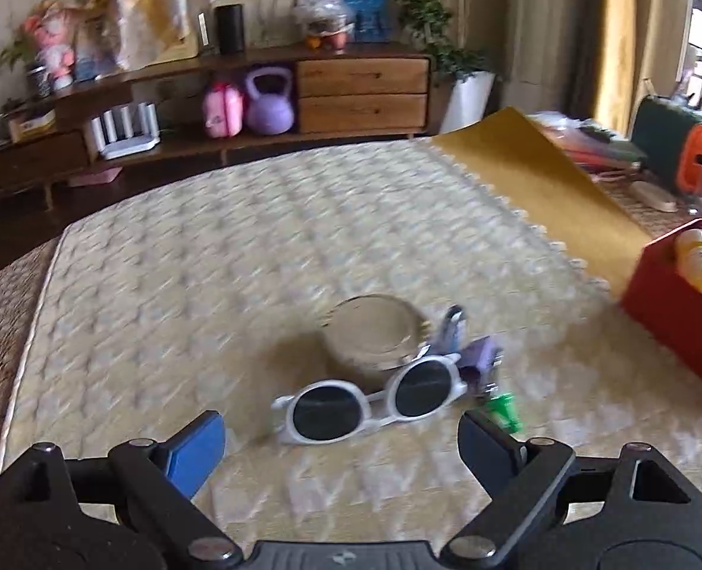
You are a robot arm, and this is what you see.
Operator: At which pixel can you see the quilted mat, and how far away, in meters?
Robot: [240, 248], 0.431 m
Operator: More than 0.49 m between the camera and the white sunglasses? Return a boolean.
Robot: false
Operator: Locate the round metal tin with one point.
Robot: [377, 334]
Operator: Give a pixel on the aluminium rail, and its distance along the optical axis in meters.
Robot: I'd need a view that shows the aluminium rail, and this one doesn't.
